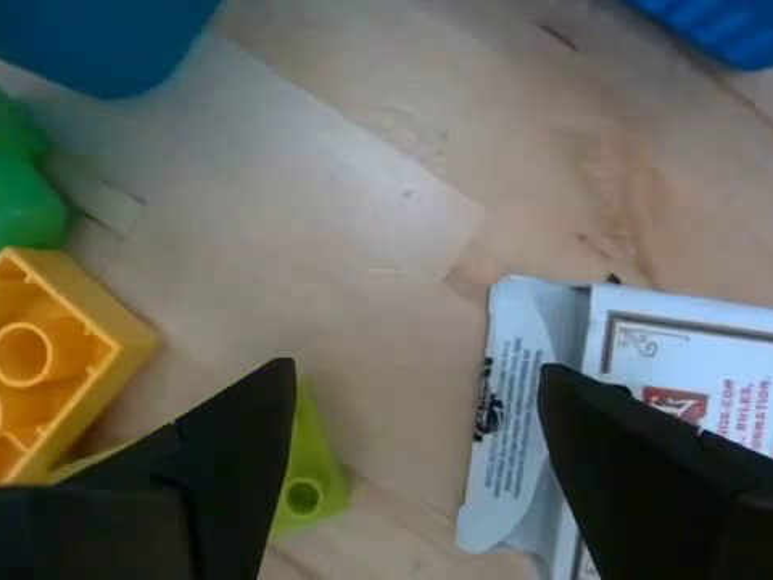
> After a vertical cut through the gripper's center, which piece, right or left, should I keep to get rid of the wrapped white card pack?
left
> Suppose another picture is butted against this photo's left edge. Is the wrapped white card pack nearer that shared border than the opposite edge?
no
